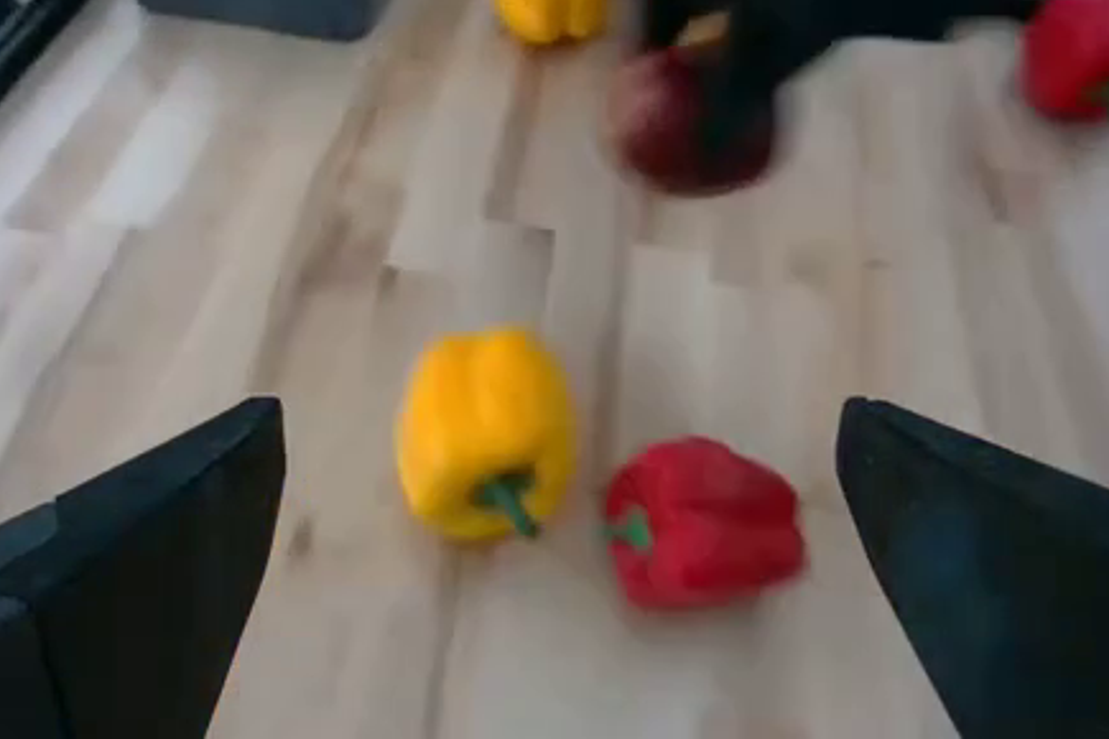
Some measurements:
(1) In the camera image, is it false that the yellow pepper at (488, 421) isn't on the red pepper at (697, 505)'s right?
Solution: no
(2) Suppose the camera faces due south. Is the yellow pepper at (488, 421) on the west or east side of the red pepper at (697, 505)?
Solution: east
